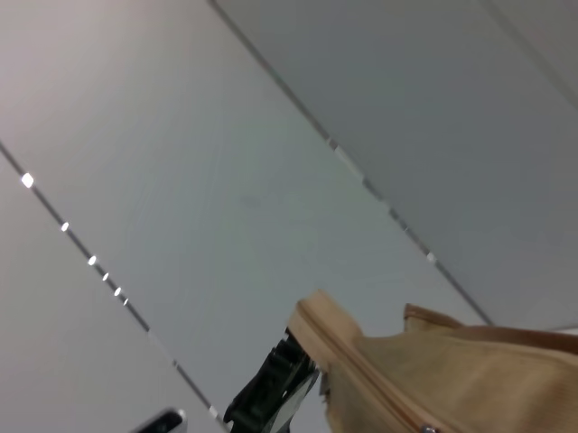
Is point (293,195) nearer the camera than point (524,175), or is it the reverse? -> Point (524,175)
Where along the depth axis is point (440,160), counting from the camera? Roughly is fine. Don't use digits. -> Seventy-six centimetres
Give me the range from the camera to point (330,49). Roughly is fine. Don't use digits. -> Seventy-eight centimetres
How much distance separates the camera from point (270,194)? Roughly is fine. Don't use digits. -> Eighty-nine centimetres
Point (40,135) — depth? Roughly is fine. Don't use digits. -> Eighty-five centimetres
